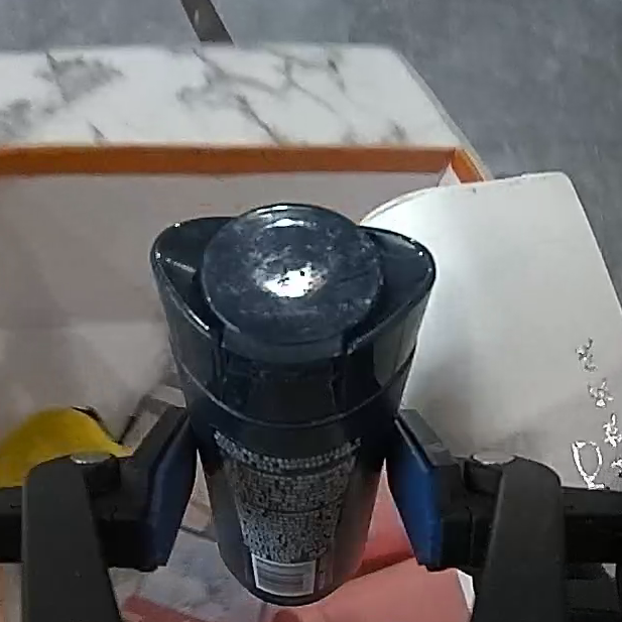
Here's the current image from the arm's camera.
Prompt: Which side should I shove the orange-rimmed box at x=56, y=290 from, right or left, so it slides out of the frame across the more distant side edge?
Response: left

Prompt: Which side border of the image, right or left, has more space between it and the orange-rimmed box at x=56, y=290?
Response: right

